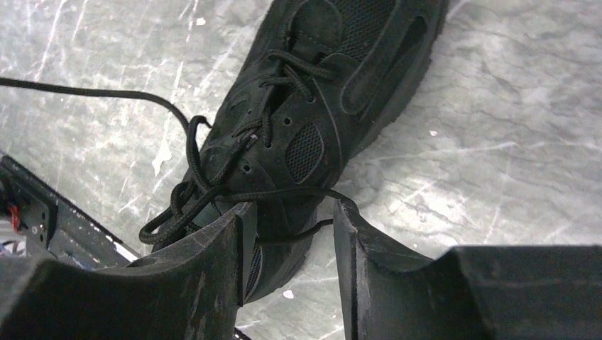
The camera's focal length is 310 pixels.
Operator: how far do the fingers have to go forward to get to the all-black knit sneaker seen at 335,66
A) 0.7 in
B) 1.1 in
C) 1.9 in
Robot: C
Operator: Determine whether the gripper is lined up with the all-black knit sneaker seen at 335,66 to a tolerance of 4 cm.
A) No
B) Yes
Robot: A
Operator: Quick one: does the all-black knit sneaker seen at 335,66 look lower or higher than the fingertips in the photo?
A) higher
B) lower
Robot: A
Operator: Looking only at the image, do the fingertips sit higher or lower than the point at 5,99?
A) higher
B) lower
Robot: B
